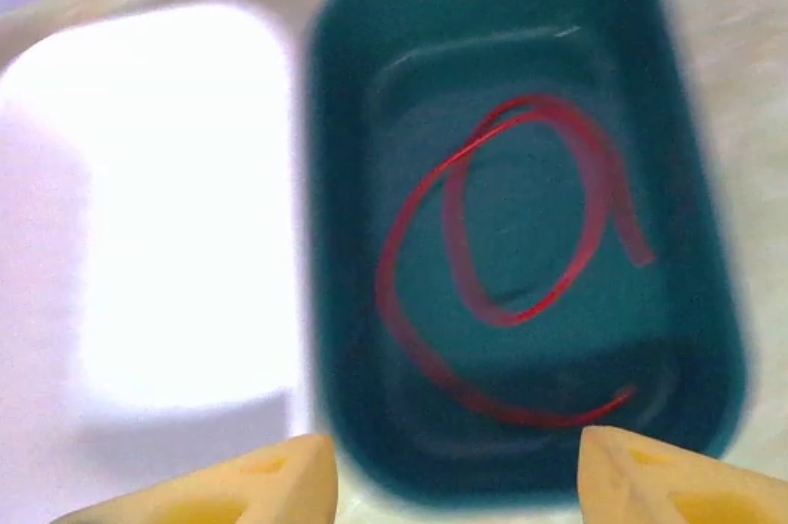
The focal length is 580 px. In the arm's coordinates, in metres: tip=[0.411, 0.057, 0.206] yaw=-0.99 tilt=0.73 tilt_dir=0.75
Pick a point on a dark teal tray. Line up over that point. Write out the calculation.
Dark teal tray: at (703, 320)
Spot straight below the gripper: (518, 420)
Error right in the image ≈ 0.079 m
Error up in the image ≈ 0.039 m
Image right, in the arm's axes = (cos(yaw), sin(yaw)) = (cos(-0.99), sin(-0.99)) = (0.549, -0.836)
Image up, in the arm's axes = (-sin(yaw), cos(yaw)) = (0.836, 0.549)
Move = error right × image right + error up × image up = 0.079 × (0.549, -0.836) + 0.039 × (0.836, 0.549) = (0.076, -0.045) m
Target = tip + move = (0.411, 0.057) + (0.076, -0.045) = (0.487, 0.012) m
Distance to move = √(0.076² + (-0.045)²) = 0.088 m
Lined up before the move (within 0.02 m)? 0.088 ≥ 0.02, so no
